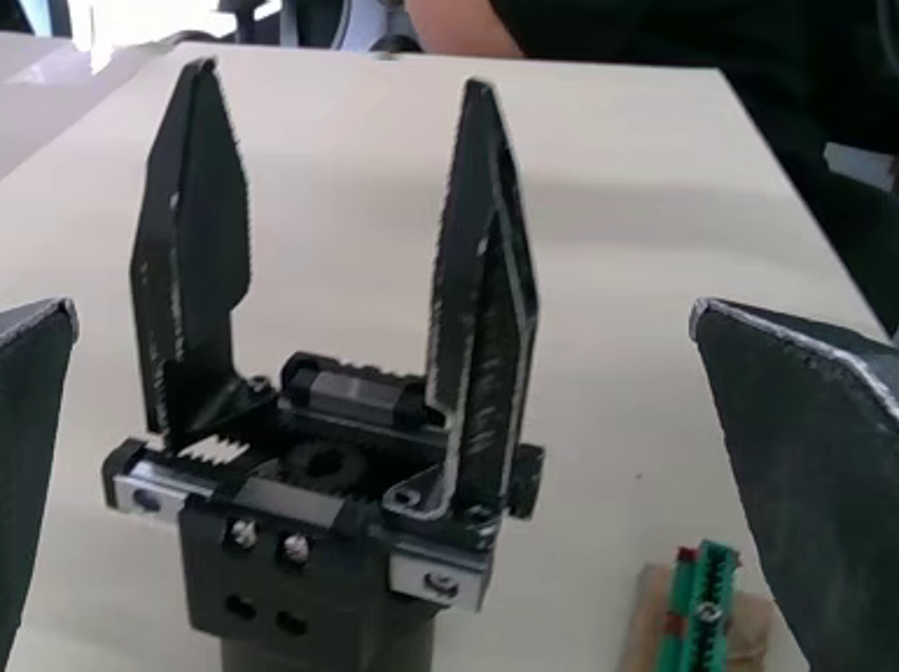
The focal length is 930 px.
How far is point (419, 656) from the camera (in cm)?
18.9
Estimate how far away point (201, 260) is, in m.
0.166
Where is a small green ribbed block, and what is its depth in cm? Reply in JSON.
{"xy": [692, 654], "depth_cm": 19.6}
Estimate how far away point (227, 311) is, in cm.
18.3
